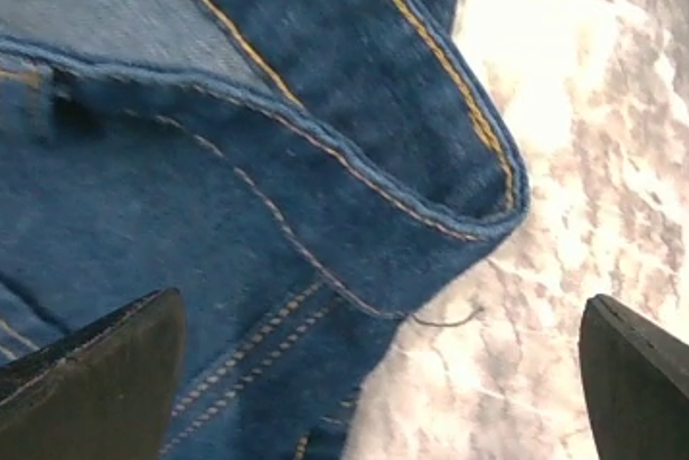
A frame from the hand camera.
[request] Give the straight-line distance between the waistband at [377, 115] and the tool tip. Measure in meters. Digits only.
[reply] 0.048
